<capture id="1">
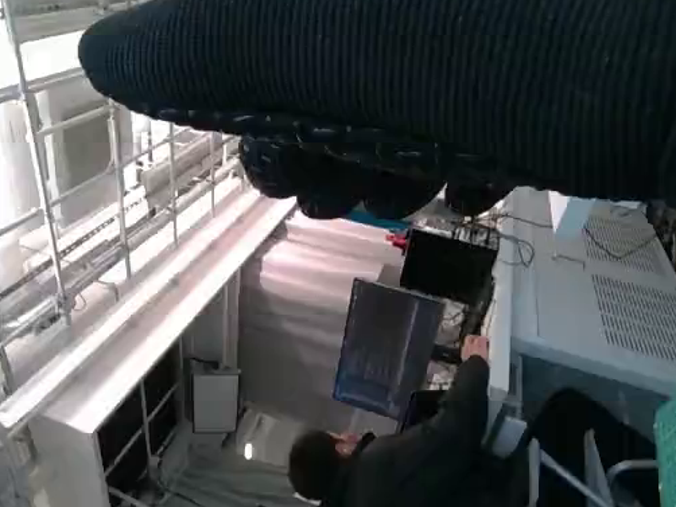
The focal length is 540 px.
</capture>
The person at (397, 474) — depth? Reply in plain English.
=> About 124.2 centimeters.
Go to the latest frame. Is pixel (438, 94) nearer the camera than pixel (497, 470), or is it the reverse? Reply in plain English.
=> Pixel (438, 94) sits closer.
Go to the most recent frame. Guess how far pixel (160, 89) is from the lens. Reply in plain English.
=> About 7.7 centimeters from the camera.
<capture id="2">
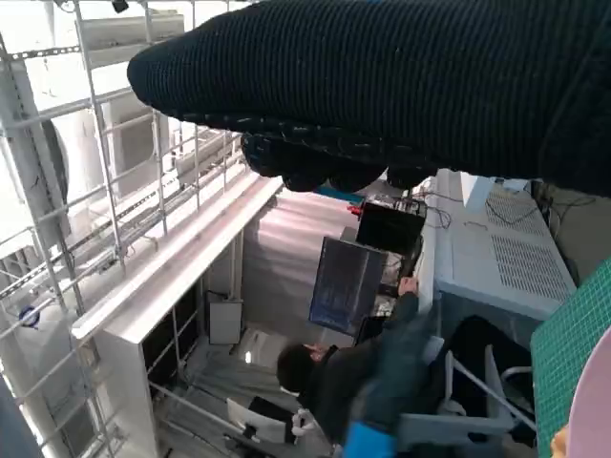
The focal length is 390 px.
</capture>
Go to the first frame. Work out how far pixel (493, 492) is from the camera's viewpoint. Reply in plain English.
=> I'd say 122.0 centimeters.
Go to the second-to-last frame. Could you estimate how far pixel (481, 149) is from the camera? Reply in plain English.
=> Roughly 6.6 centimeters from the viewpoint.
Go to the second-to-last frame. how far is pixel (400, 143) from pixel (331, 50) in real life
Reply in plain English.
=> ~1.4 centimeters
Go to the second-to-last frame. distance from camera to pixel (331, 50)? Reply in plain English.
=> It's 6.6 centimeters away.
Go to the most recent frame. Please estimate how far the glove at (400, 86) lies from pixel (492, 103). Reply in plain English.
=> My estimate is 1.3 centimeters.
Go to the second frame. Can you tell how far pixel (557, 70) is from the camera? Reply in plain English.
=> Roughly 5.0 centimeters from the viewpoint.
